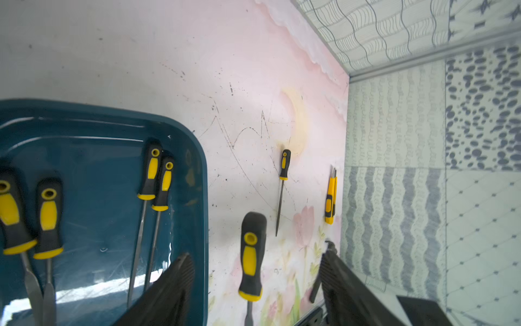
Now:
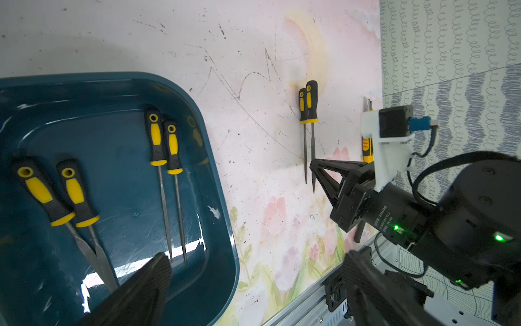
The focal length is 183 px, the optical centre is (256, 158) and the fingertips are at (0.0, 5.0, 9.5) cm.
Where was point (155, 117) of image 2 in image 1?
[157, 152]
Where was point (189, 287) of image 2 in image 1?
out of view
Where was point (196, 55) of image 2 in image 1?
[206, 103]
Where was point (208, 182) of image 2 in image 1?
[190, 223]
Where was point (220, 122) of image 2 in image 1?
[212, 165]
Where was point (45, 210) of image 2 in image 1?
[3, 233]
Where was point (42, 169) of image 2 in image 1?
[19, 186]
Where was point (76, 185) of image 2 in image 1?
[52, 209]
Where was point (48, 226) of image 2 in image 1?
[0, 254]
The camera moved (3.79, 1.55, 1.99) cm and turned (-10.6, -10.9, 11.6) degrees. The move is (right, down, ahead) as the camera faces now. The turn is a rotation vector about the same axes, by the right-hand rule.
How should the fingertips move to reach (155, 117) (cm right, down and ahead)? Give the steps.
Same point in image 1: (157, 152)
Lens distortion: small
Without the rotation = (157, 152) rotated by (10.6, 10.9, -11.6) degrees = (195, 135)
Disparity in x = 195 − 155 = 40 px
Pixels from centre = 195 − 256 = -61 px
Depth = (focal length × move right − pixels from centre × move ahead) ÷ disparity = (183 × 3.79 − (-61) × 1.99) ÷ 40 = (693.57 − (-121.39)) ÷ 40 = 814.96 ÷ 40 = 20.4 cm
Right of the camera ≈ -11.3 cm
Down from the camera ≈ -4.3 cm
Offset = (right, down, depth) − fingertips = (-11.3, -4.3, 20.4) − (0.0, 5.0, 9.5) = (-11.3, -9.3, 10.9) cm
Would closing now pinch that exact spot? no
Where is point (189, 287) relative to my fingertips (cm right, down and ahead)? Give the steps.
Same point in image 1: out of view, so can't triangulate
Estimated depth ≈ 23.6 cm
Right of the camera ≈ -8.7 cm
Down from the camera ≈ 15.6 cm
Offset = (right, down, depth) − fingertips = (-8.7, 15.6, 23.6) − (0.0, 5.0, 9.5) = (-8.7, 10.6, 14.1) cm
Would closing now pinch that exact spot? no
